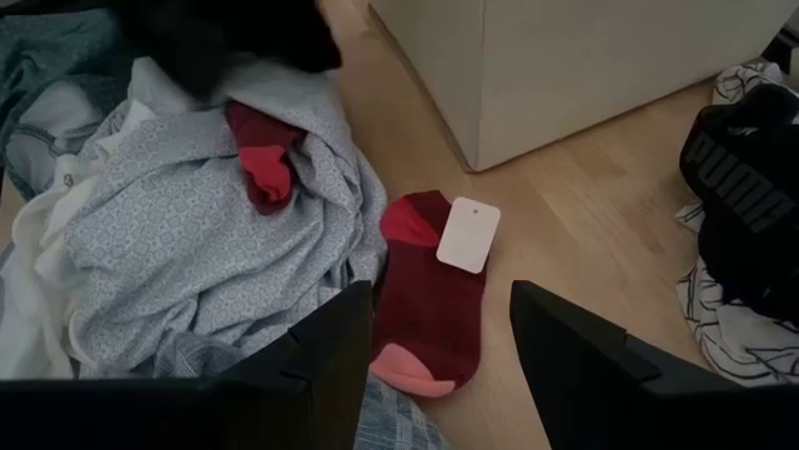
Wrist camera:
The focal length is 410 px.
Prompt: How far forward along the gripper's axis does the red sock located at (x=432, y=294) sit relative to the gripper's fingertips? Give it in m.
Response: About 0.146 m.

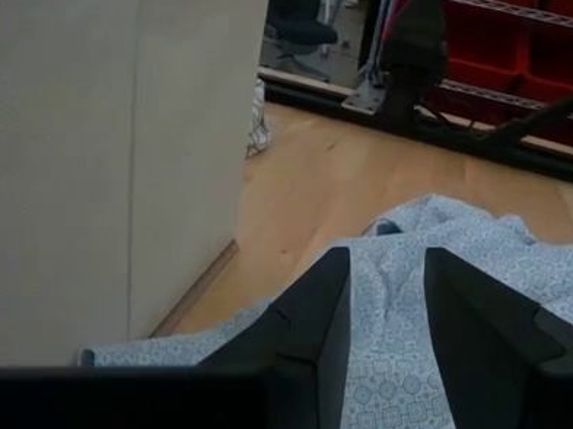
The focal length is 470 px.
Prompt: How far forward along the gripper's axis does the tan box located at (x=54, y=142) sit relative to the gripper's fingertips? Give it in m.
Response: About 0.063 m.

